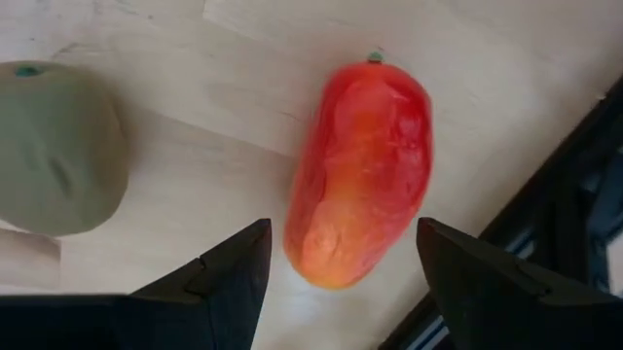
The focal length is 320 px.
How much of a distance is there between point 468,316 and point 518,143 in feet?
0.46

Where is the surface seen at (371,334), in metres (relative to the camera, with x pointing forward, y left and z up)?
(0.271, -0.051, -0.138)

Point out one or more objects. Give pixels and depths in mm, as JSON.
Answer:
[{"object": "red-orange fruit", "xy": [360, 175], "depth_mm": 118}]

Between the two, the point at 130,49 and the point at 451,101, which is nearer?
the point at 130,49

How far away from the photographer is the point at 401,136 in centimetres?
11.5

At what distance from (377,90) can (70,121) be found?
0.11 metres

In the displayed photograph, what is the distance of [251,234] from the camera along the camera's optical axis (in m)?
0.09

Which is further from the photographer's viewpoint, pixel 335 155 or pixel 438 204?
pixel 438 204

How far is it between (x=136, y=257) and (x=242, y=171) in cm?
9.1

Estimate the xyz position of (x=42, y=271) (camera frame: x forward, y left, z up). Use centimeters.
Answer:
(18.9, 16.5, -5.8)

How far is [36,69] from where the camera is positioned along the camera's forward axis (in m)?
0.11

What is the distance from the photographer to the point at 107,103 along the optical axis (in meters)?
0.12

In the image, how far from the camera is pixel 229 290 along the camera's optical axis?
68mm

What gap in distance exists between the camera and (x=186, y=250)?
19.4 cm

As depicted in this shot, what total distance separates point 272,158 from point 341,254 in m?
0.06

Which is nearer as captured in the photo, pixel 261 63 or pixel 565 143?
pixel 261 63

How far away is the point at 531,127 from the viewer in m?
0.17

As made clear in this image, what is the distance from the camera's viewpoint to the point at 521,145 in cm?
18.1
